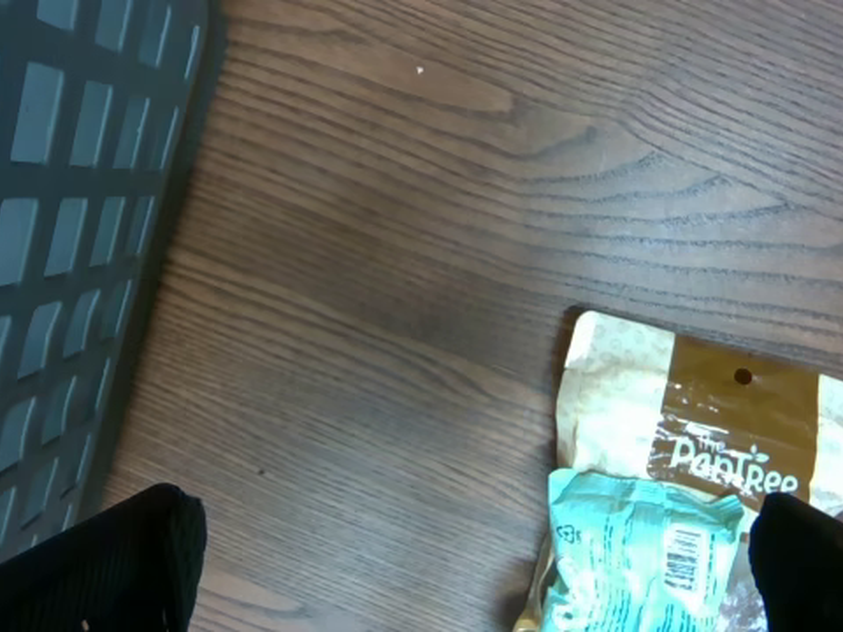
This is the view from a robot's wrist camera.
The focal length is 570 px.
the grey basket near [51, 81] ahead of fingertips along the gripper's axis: 0.089 meters
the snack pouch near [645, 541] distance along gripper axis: 0.101 meters
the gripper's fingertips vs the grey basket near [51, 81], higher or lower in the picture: Lower
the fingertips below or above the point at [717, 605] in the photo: Above
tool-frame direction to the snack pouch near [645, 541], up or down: Down
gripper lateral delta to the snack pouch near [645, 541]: 0.074 meters right
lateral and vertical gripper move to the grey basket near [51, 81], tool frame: 0.109 meters left and 0.063 meters up
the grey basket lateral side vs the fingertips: Left
